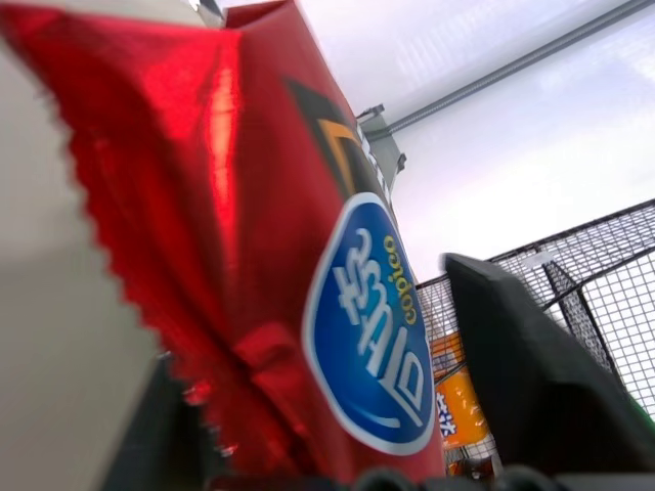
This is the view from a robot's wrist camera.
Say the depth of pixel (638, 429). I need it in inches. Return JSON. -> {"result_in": 2.4}
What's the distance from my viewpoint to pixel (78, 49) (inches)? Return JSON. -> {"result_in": 2.7}
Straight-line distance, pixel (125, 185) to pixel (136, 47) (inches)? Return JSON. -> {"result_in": 1.0}
